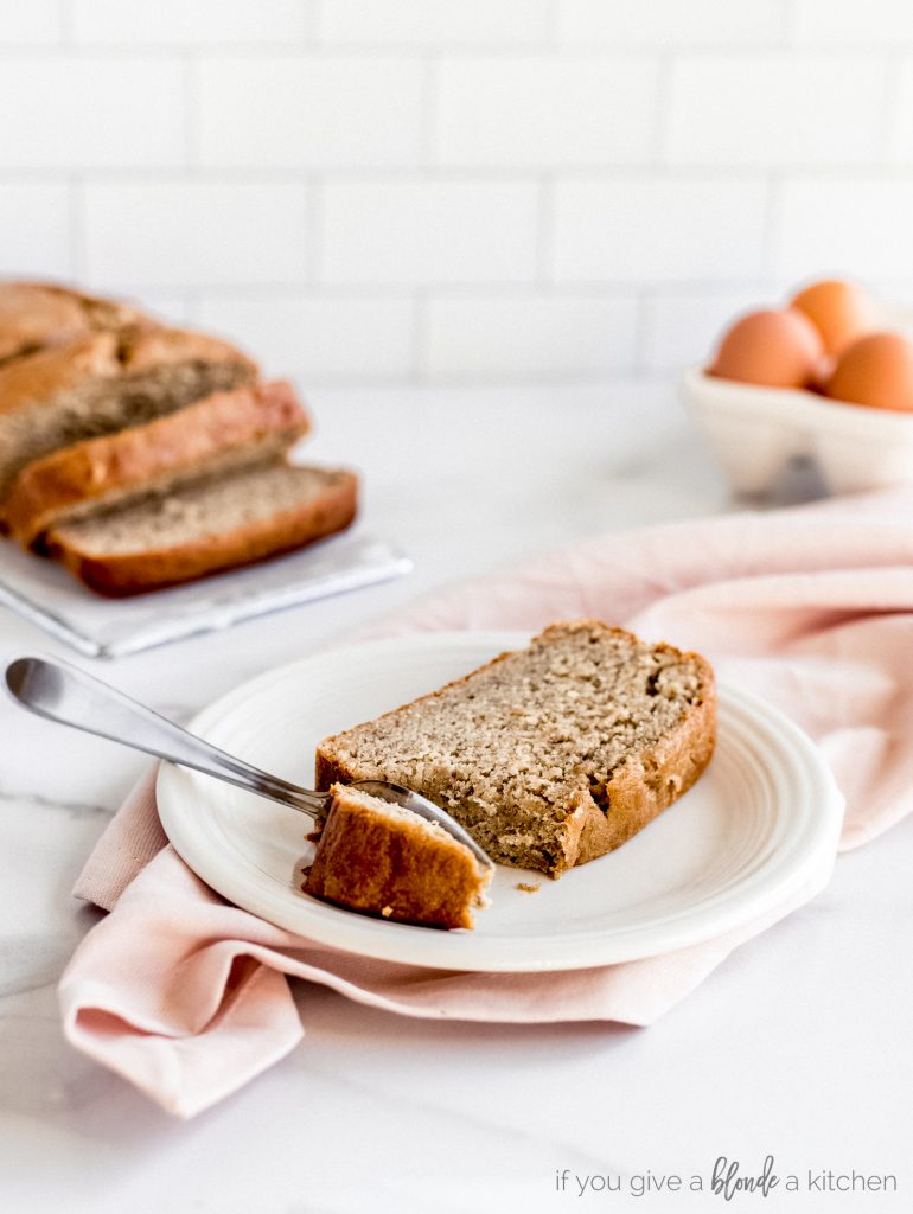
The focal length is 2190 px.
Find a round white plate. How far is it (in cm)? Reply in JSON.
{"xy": [522, 928], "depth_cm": 56.1}
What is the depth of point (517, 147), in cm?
100.9
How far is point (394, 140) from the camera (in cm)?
99.8
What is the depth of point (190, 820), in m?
0.585
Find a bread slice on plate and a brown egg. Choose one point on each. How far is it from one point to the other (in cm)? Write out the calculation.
Bread slice on plate: pixel (546, 743), depth ≈ 61.3 cm
Brown egg: pixel (770, 350), depth ≈ 87.4 cm
Offset across the image ≈ 17.3 cm
Depth offset = 87.4 - 61.3 = 26.1 cm
Distance = sqrt(offset across the image^2 + depth offset^2) = sqrt(17.3^2 + 26.1^2) = 31.3 cm
